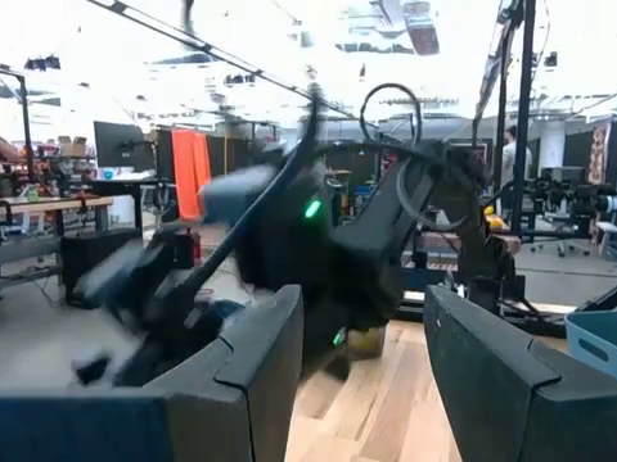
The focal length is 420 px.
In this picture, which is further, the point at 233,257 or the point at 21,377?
the point at 21,377

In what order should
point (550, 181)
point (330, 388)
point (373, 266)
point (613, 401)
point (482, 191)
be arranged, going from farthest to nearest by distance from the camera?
point (550, 181), point (330, 388), point (482, 191), point (373, 266), point (613, 401)

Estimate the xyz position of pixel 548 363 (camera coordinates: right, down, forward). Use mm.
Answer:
(38, 21, 63)

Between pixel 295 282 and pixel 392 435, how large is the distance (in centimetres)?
28.2

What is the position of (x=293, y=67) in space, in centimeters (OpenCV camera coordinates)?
(-18.0, -208.5, 532.8)

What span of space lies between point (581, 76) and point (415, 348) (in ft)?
17.46

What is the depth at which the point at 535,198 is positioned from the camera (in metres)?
2.24

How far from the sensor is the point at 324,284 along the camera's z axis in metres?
0.24

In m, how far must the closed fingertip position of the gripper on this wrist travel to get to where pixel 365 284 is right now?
0.16

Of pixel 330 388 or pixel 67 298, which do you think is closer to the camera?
pixel 330 388

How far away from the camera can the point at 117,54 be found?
16.736 ft

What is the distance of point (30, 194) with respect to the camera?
352.6 cm

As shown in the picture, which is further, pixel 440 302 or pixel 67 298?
pixel 67 298

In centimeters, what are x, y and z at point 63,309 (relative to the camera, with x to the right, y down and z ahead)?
(-197.7, 64.2, 345.4)

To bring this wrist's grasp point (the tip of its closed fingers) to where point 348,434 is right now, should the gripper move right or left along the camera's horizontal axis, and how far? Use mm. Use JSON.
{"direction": "right", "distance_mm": 27}

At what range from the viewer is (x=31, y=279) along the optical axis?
11.205 ft

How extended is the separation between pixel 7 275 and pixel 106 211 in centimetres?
90.4

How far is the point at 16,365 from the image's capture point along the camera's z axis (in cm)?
249.7

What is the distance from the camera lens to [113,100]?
5.24 metres

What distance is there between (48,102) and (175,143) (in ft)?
4.77

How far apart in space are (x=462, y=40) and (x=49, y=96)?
15.870 feet

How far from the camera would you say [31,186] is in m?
3.54

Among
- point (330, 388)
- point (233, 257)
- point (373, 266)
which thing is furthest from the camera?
point (330, 388)

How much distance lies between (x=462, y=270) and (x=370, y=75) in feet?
16.49

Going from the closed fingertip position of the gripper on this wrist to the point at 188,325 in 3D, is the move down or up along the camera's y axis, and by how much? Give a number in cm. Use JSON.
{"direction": "down", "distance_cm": 2.6}

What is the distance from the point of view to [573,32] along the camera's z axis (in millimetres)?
4373

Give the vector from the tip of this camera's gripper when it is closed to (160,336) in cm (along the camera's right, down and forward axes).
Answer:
(-8.6, 3.0, 9.2)
